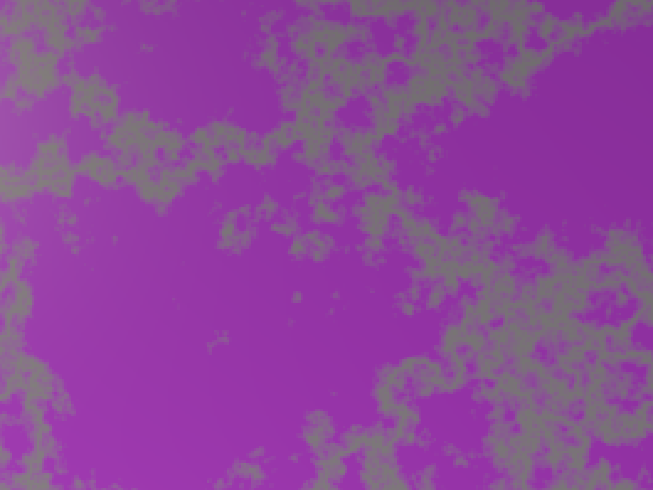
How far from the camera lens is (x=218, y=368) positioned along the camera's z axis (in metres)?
0.410

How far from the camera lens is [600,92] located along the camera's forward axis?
404 millimetres

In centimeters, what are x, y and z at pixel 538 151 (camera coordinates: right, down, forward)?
(5.6, -2.5, 40.5)

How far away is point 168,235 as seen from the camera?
0.412m

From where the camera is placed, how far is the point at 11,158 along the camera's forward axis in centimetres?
41.7

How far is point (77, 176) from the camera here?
16.34 inches

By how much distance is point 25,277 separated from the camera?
415mm

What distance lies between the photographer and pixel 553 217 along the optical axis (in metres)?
0.404

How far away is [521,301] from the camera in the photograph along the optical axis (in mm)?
403

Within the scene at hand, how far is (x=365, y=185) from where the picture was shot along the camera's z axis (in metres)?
0.408
